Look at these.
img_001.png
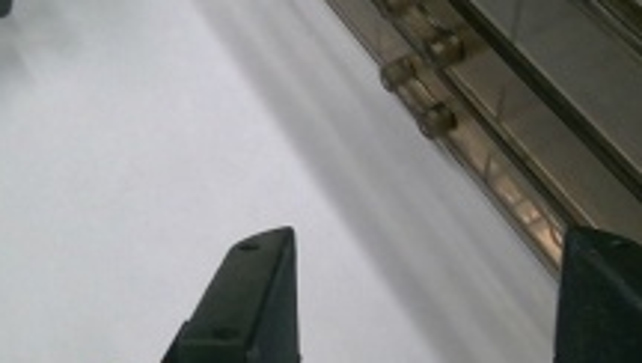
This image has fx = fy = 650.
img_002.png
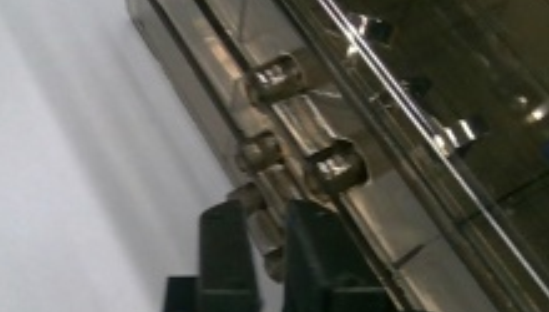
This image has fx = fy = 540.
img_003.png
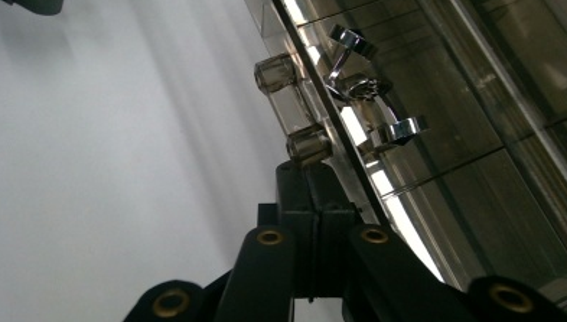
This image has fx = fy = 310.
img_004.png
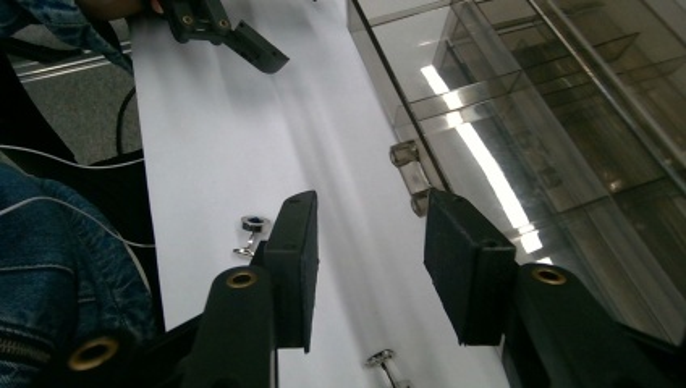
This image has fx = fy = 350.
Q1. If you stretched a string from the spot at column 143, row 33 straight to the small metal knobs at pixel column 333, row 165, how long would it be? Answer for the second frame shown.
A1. 159 millimeters

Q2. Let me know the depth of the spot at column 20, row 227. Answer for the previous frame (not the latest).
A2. 162 millimeters

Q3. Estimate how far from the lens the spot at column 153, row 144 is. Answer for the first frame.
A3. 262 millimeters

